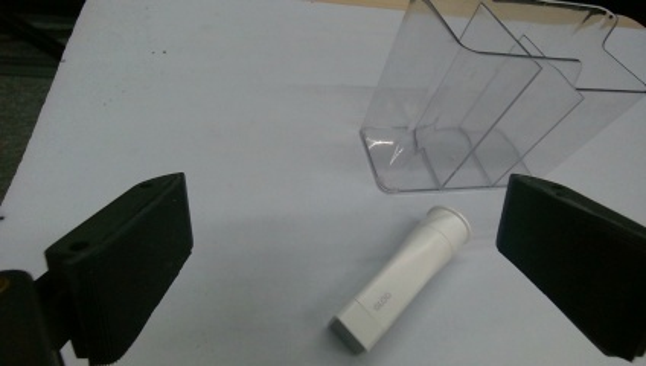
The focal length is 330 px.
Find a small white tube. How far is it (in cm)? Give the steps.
Position in the image: (404, 278)
Edges: (387, 264), (418, 293)
Span in pixels = sqrt((418 - 387)^2 + (293 - 264)^2) = 42 px
Actual span ≈ 2.0 cm
Distance = focal length * actual span / span in pixels = 330 * 2.0 / 42 = 15.7 cm
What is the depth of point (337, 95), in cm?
25.9
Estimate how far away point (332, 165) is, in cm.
21.6
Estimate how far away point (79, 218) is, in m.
0.162
